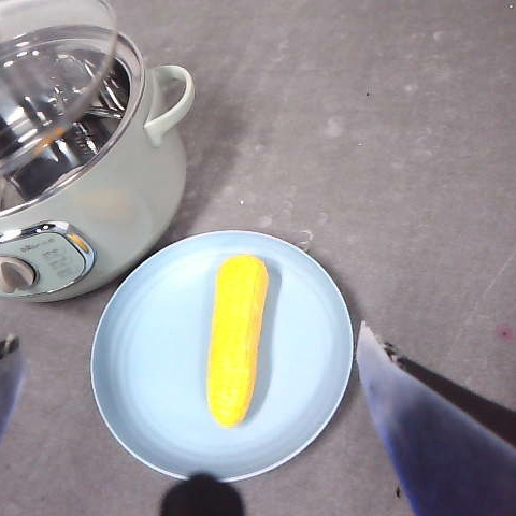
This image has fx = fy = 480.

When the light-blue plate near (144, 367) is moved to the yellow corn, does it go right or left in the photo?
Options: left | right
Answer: right
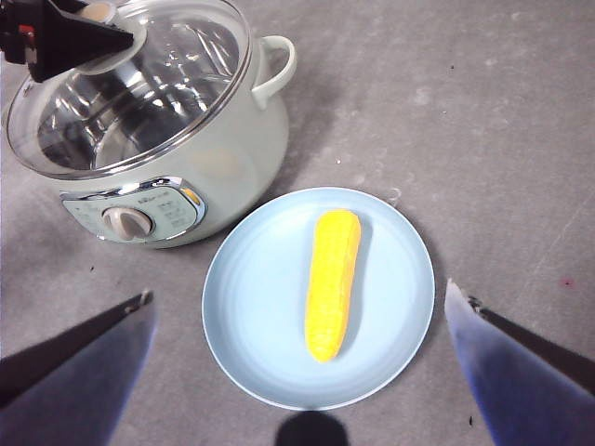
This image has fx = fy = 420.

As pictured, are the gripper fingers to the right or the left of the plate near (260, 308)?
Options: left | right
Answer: right
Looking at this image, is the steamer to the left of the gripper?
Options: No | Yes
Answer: Yes
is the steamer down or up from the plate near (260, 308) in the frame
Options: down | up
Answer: up
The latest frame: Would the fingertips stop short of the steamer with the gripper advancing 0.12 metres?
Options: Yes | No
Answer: Yes
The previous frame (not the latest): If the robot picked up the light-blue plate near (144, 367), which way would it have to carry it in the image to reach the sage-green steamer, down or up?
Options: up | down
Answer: up
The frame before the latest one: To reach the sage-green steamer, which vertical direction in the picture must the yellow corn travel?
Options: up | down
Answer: up
